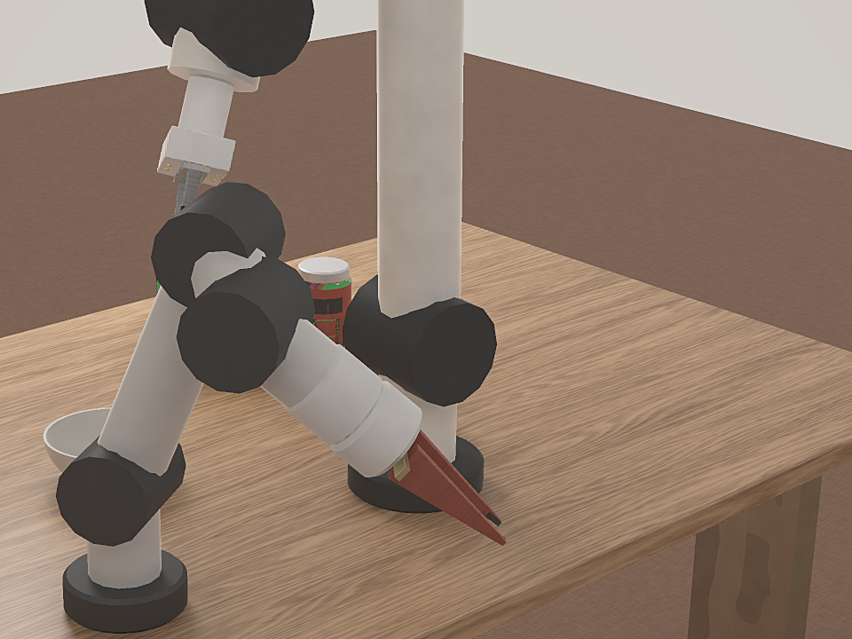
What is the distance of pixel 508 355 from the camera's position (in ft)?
7.93

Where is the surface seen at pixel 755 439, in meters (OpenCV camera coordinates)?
(0.371, 0.135, 2.195)

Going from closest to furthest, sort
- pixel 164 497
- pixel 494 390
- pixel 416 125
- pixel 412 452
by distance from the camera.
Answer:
1. pixel 412 452
2. pixel 164 497
3. pixel 416 125
4. pixel 494 390

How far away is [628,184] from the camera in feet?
20.91

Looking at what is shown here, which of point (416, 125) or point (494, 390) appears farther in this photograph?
point (494, 390)

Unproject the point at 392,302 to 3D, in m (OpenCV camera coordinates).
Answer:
(-0.033, -0.017, 1.953)

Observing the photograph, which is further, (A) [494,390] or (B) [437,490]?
(A) [494,390]

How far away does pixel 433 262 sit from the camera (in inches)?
76.01

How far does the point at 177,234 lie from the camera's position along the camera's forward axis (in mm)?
1608

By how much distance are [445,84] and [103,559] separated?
551mm

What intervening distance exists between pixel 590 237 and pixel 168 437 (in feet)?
13.78

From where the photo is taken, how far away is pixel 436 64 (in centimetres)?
185.8

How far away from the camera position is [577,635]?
11.798ft

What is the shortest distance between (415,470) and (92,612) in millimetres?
344

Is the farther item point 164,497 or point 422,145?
point 422,145

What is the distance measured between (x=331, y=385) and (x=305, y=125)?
5444mm

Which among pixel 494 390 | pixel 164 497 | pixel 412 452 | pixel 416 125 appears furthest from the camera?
pixel 494 390

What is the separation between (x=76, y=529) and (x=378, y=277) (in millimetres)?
425

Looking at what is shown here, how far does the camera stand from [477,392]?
2303mm

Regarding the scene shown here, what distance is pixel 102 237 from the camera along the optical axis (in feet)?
18.74

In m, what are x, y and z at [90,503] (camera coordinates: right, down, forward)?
(-0.296, 0.162, 1.718)

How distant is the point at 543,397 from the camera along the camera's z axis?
2296 millimetres

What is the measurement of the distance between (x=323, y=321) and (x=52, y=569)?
578mm
